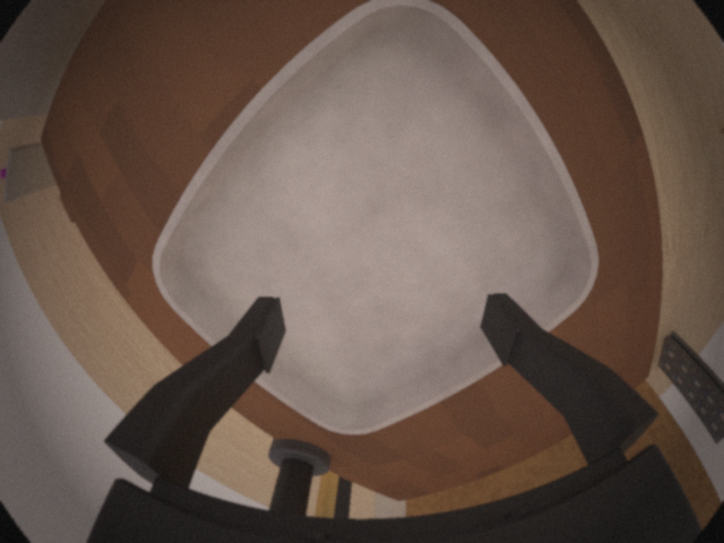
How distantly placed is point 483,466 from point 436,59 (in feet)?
1.702

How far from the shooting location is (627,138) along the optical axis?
0.125 meters

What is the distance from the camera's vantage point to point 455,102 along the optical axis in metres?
0.136

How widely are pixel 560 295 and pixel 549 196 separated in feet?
0.256

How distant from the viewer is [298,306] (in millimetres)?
203

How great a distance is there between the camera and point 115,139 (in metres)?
0.150

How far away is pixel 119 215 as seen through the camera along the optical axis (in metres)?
0.181

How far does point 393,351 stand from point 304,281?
3.69 inches

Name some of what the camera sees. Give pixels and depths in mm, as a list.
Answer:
- tray [379,217]: 171 mm

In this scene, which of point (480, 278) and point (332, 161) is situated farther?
point (480, 278)

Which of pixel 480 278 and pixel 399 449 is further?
pixel 399 449

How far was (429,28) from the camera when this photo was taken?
0.106 metres

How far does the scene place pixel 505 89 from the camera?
104mm

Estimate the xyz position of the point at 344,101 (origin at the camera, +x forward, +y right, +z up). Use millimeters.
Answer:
(141, -11, 105)

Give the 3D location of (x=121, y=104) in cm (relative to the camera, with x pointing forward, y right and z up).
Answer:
(13.6, -21.9, 15.2)

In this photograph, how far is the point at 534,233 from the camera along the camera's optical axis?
0.548ft

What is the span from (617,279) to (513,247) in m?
0.147
